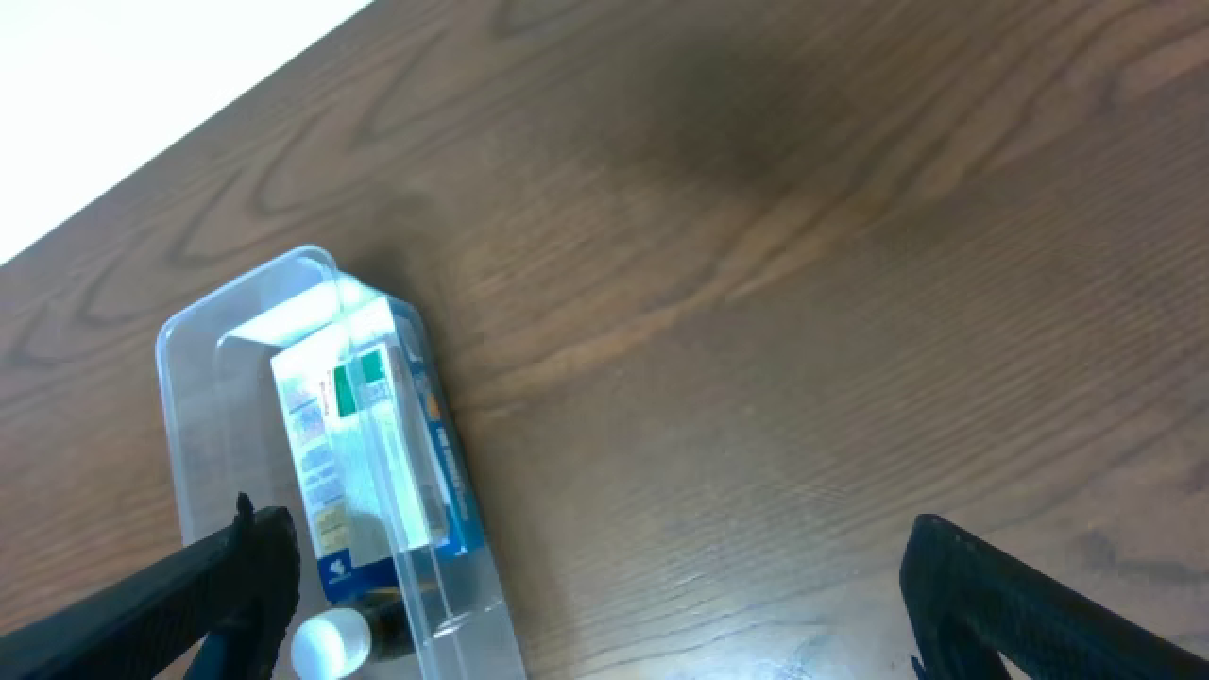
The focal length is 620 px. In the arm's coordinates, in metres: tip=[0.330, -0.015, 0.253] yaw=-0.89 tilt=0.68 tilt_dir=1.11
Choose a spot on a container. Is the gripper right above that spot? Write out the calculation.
Container: at (208, 378)
Going straight down, the gripper lands at: (751, 482)
Offset right in the picture ≈ -0.318 m
Offset up in the picture ≈ 0.057 m
Picture right, in the arm's axes = (cos(yaw), sin(yaw)) = (cos(-0.89), sin(-0.89)) = (0.629, -0.777)
Picture up, in the arm's axes = (-sin(yaw), cos(yaw)) = (0.777, 0.629)
Move = offset right · picture right + offset up · picture up = -0.318 · (0.629, -0.777) + 0.057 · (0.777, 0.629) = (-0.156, 0.283) m
New position = tip + move = (0.330, -0.015) + (-0.156, 0.283) = (0.174, 0.268) m
Distance to move = √((-0.156)² + 0.283²) = 0.323 m
Lined up (within 0.02 m)? 0.323 ≥ 0.02, so no
